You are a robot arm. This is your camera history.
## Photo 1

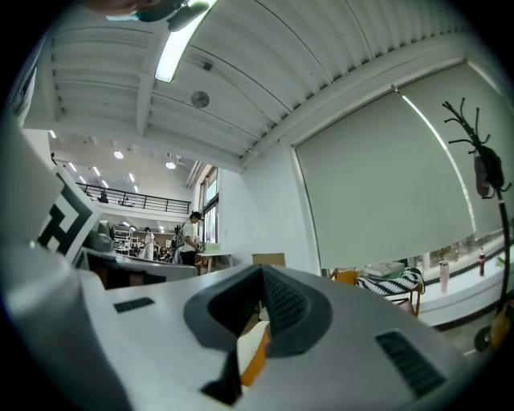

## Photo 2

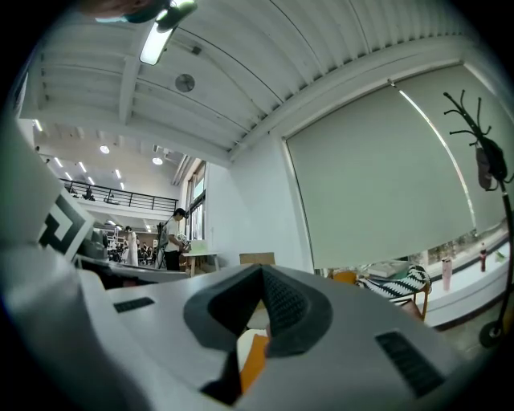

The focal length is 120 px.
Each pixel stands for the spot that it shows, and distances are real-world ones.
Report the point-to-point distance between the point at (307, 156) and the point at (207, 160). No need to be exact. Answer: About 1.7 meters.
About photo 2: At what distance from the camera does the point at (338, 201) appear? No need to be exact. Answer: About 1.1 meters.
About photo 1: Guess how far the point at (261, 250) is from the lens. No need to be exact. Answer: About 1.8 meters.
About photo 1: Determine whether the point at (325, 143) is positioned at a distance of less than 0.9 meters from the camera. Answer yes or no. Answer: No.
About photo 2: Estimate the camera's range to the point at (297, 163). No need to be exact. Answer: About 1.5 meters.
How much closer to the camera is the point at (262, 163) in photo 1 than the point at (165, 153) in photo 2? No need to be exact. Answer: 2.7 meters.
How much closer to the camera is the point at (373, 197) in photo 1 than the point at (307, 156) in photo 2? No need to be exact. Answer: 0.5 meters.
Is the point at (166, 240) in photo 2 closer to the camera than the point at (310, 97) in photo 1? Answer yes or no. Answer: No.
